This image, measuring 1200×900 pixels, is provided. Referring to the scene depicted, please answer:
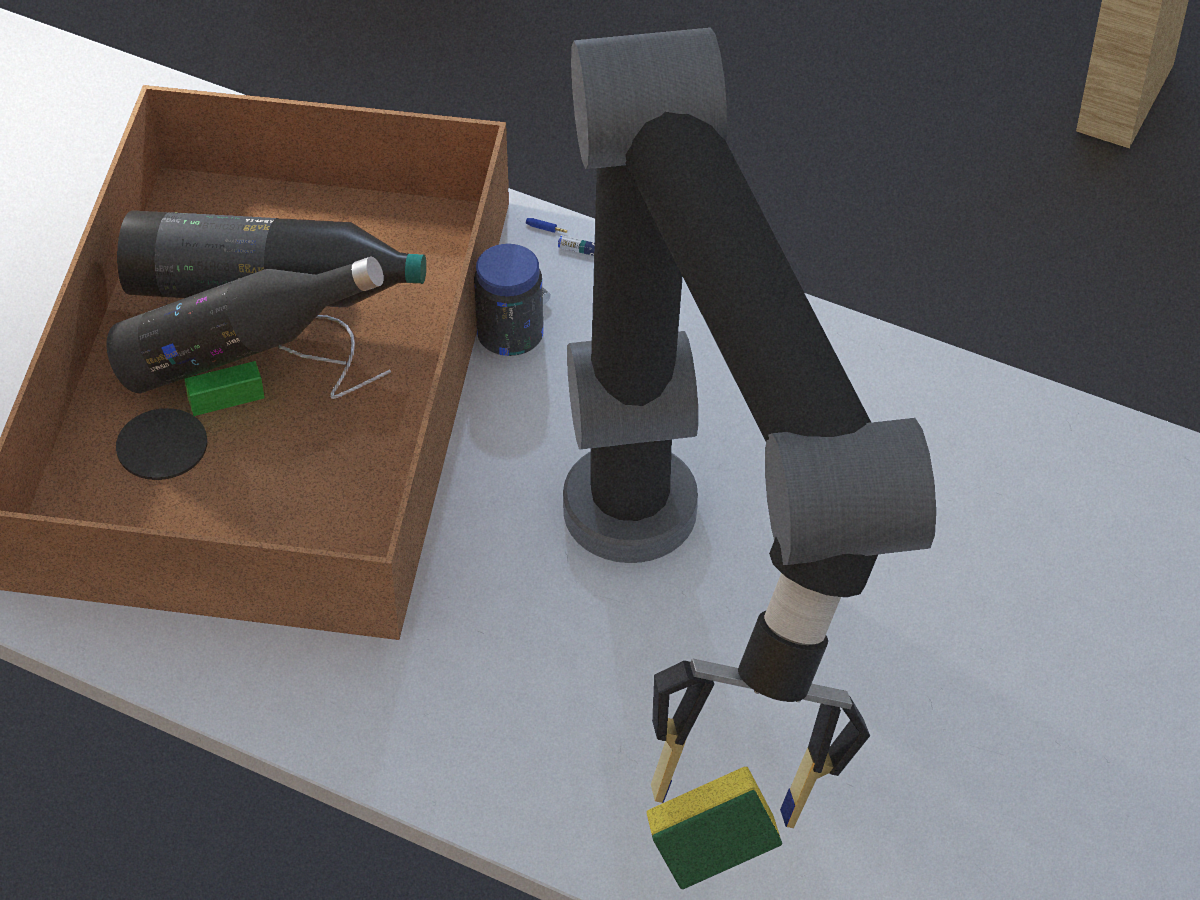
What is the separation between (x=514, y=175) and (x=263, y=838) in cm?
115.7

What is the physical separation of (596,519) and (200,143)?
680 mm

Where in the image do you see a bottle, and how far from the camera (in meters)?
(228, 323), 2.444 meters

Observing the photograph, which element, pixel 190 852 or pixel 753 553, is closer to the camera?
pixel 753 553

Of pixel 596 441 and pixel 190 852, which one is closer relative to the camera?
pixel 596 441

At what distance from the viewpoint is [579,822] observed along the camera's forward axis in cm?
222.9

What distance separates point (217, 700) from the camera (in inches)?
91.09

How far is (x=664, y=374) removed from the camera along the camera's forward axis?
2248mm

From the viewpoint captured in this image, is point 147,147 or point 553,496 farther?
point 147,147

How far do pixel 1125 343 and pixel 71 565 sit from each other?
5.428 feet

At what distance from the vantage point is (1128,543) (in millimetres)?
2433

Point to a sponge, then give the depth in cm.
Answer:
(713, 828), 196.8 cm

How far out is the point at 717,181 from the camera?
1903mm

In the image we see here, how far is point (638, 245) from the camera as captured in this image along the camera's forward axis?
81.27 inches

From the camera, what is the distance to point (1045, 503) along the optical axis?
2466 mm

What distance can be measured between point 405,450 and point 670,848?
0.670m

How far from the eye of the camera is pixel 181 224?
254.0cm

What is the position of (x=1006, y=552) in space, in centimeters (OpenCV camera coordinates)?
(39.8, 10.0, 242.6)

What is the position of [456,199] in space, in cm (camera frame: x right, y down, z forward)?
(-15.9, -27.7, 273.9)
